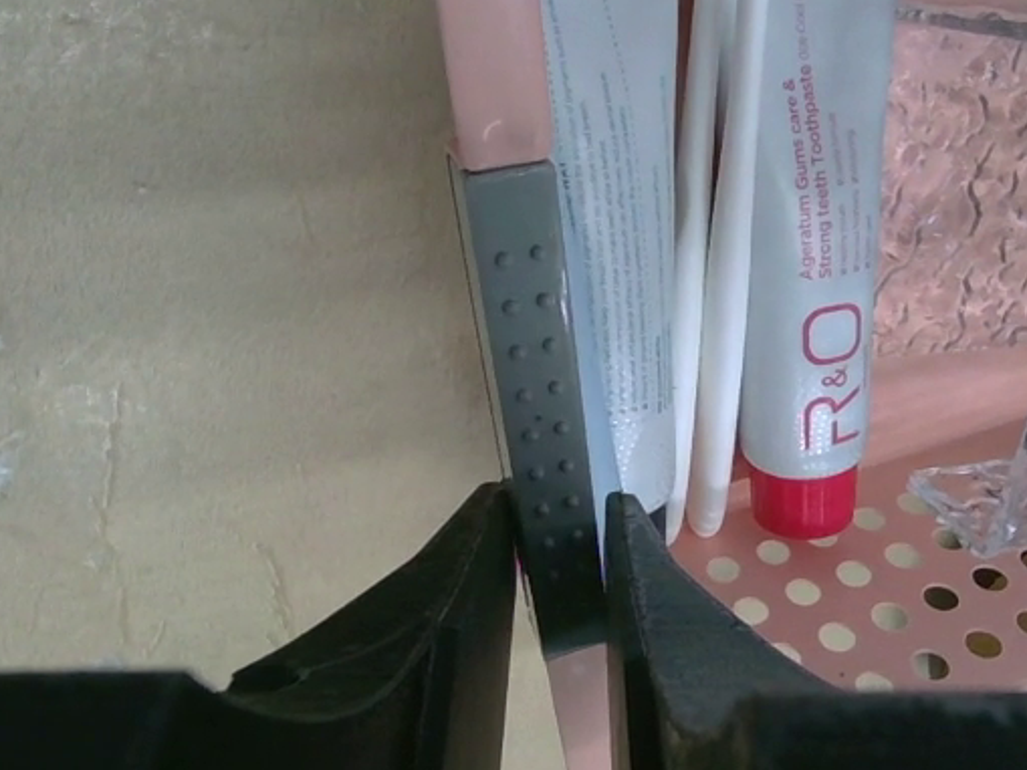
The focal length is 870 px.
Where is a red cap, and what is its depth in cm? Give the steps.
Pixel: (806, 506)
Edges: (753, 503), (854, 503)
Apparent size = 854 − 753 = 101 px
Real size ≈ 2.6 cm
Depth = focal length × real size / apparent size = 870 × 2.6 / 101 = 22.4 cm
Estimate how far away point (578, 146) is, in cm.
16.6
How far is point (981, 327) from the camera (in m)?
0.268
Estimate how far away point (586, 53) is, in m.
0.161
